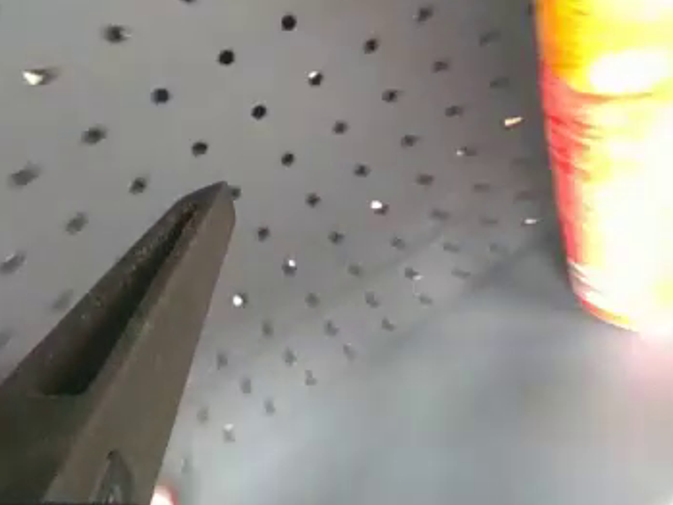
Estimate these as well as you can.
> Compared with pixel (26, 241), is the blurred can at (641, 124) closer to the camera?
yes
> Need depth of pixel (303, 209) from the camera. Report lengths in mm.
280 millimetres
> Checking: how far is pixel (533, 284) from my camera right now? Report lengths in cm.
34 centimetres
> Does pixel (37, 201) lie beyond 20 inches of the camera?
no
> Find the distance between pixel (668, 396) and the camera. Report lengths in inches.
11 inches
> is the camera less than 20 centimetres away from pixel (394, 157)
no
